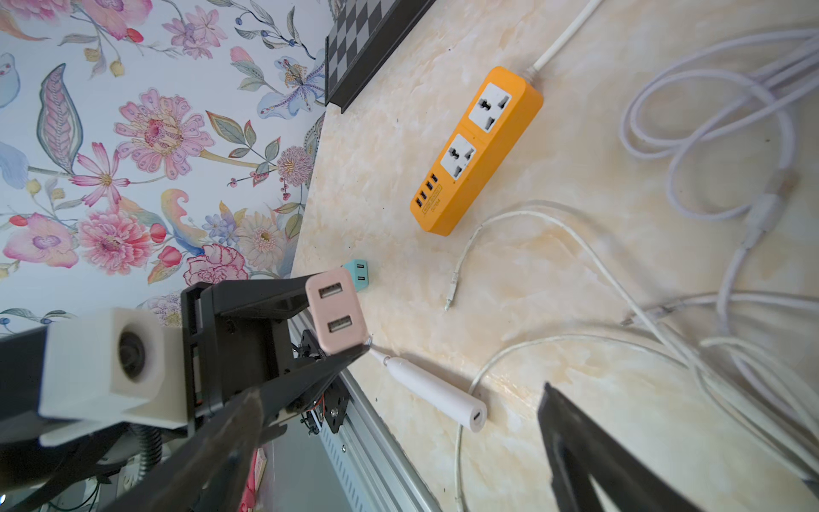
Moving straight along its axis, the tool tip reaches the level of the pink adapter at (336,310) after 5.6 cm.
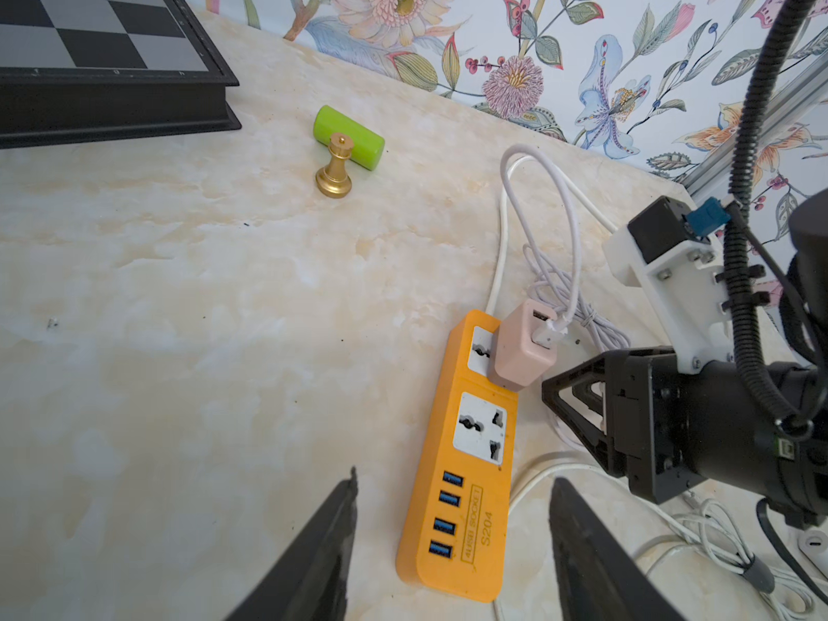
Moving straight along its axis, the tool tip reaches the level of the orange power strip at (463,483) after 6.7 cm.
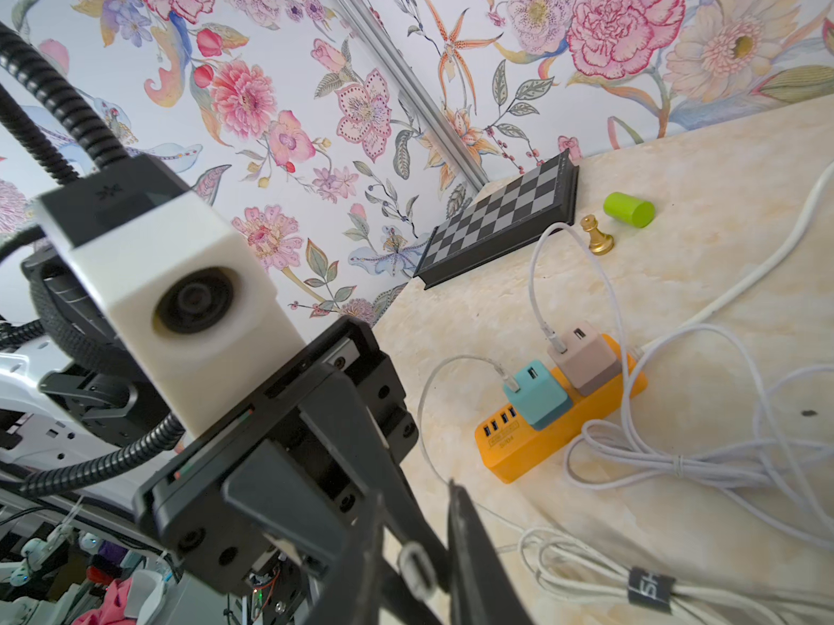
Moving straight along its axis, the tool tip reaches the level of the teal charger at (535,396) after 17.4 cm.
